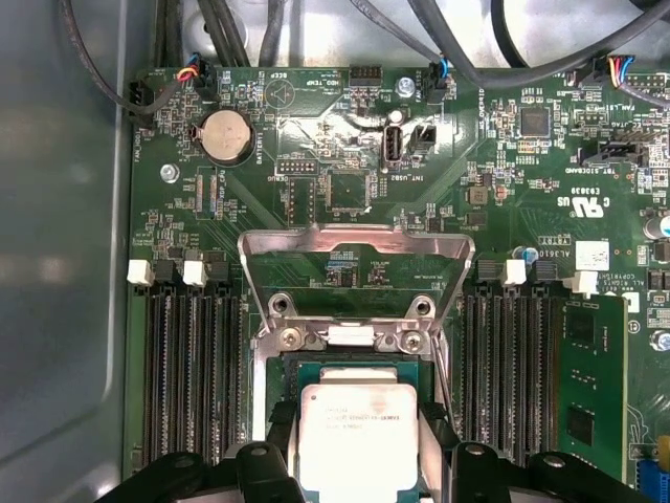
Let me know the depth of the spot at <415, 466>. In centimeters, please. Return JSON.
Answer: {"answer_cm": 14.8}
Q: distance between the spot at <415, 466> and the spot at <151, 415>? In centimeters, please. Return JSON.
Answer: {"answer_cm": 10.3}
What's the camera depth reading for the spot at <639, 133>? In centimeters, please. Return JSON.
Answer: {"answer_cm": 16.0}
need distance the spot at <528, 410> to the spot at <485, 218>
In centimeters, please. Return JSON.
Answer: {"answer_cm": 7.5}
So is the spot at <506, 202> further from the camera than 10 centimetres, would you say? Return JSON.
Answer: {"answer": true}
